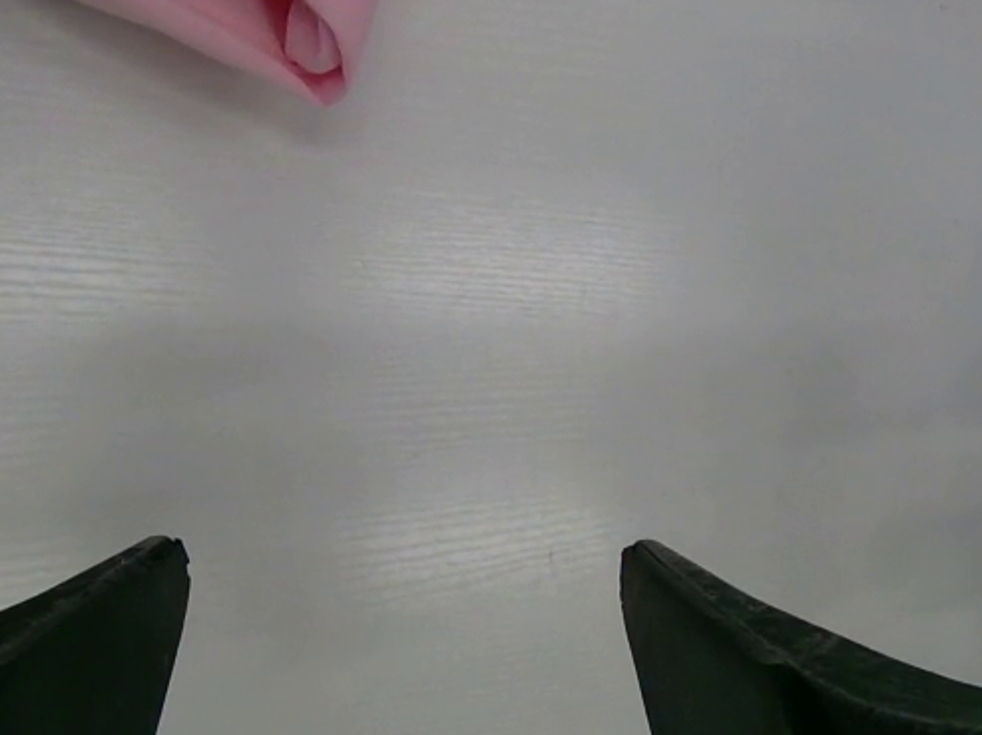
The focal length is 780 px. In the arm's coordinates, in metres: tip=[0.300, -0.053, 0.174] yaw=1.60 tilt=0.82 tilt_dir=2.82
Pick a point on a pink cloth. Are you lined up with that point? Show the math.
Pink cloth: at (295, 28)
Spot straight below the gripper: (272, 454)
Offset right in the picture ≈ 0.004 m
Offset up in the picture ≈ 0.138 m
Picture right, in the arm's axes = (cos(yaw), sin(yaw)) = (cos(1.60), sin(1.60)) = (-0.029, 1.000)
Picture up, in the arm's axes = (-sin(yaw), cos(yaw)) = (-1.000, -0.029)
Move = offset right · picture right + offset up · picture up = 0.004 · (-0.029, 1.000) + 0.138 · (-1.000, -0.029) = (-0.138, 0.000) m
Goal = tip + move = (0.300, -0.053) + (-0.138, 0.000) = (0.162, -0.053) m
Length of the move = √((-0.138)² + 0.000²) = 0.138 m
Lined up (within 0.02 m)? 0.138 ≥ 0.02, so no
